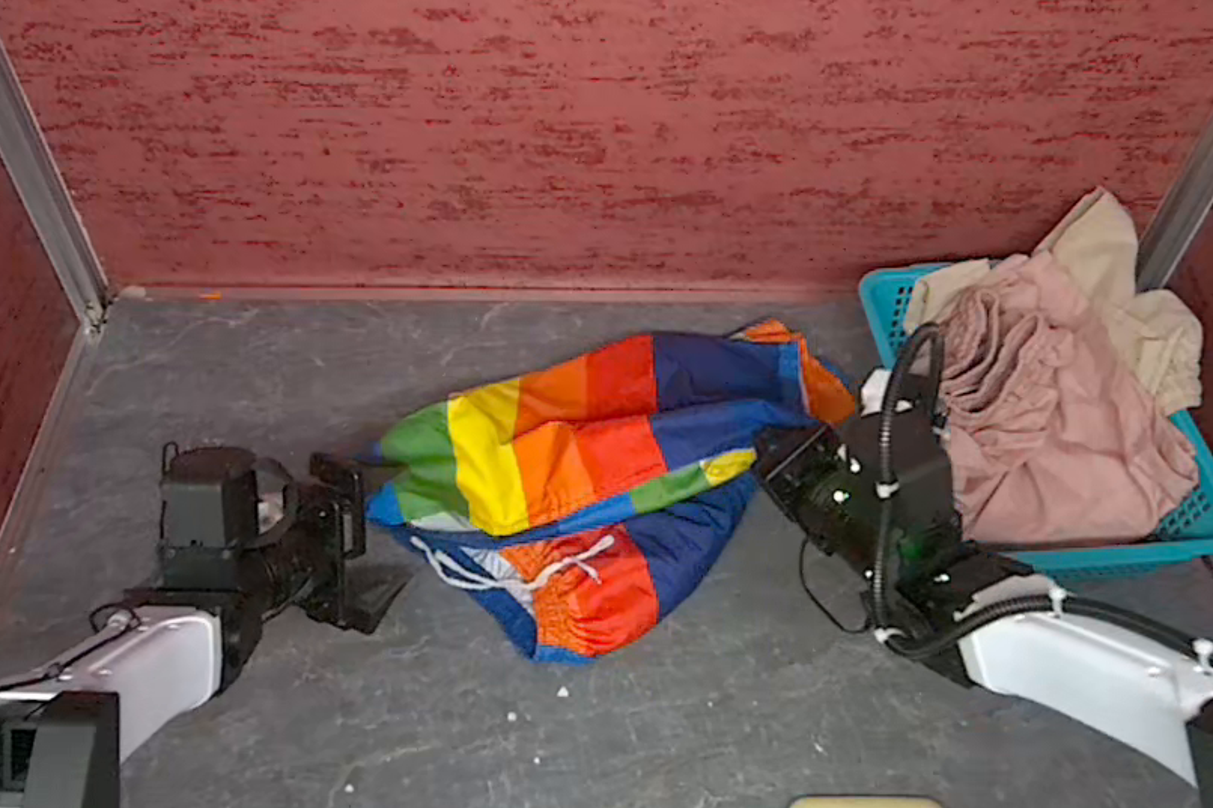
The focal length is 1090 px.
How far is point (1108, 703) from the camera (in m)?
0.567
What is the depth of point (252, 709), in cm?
93.0
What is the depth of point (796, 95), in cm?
107.8
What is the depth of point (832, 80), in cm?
106.1
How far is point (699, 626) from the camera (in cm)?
98.1
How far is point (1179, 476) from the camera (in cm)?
97.1
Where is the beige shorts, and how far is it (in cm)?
(1097, 246), 113.2 cm
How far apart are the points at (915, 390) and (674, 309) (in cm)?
46.5
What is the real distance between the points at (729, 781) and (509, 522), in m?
0.285
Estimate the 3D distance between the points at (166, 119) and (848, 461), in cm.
79.1
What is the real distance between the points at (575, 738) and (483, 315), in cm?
51.0
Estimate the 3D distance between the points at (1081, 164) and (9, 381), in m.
1.131
